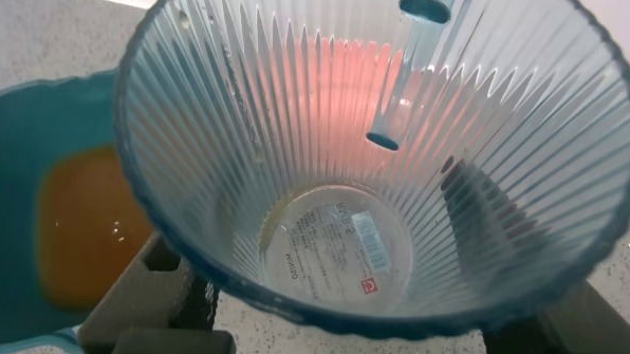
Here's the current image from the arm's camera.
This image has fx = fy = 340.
Can you tell how much farther the camera is from the surface at (270,340) than from the surface at (571,319)?
1) 109.4 cm 2) 63.8 cm 3) 21.7 cm 4) 37.2 cm

3

Can you tell how much farther the camera is from the surface at (96,174) than from the surface at (188,339)?
1) 26.2 cm 2) 5.2 cm 3) 15.3 cm 4) 8.9 cm

1

Could you estimate how far the surface at (405,351) is from the camera?
1) 55.3 cm 2) 29.0 cm 3) 15.2 cm 4) 8.0 cm

2

Distance, the surface at (96,174) to the surface at (92,118)?
1) 10.1 cm 2) 36.2 cm 3) 5.3 cm 4) 19.1 cm

3

What is the true 3D distance from the surface at (405,351) to the surface at (270,340)?
1) 5.9 cm 2) 23.0 cm 3) 11.6 cm

3

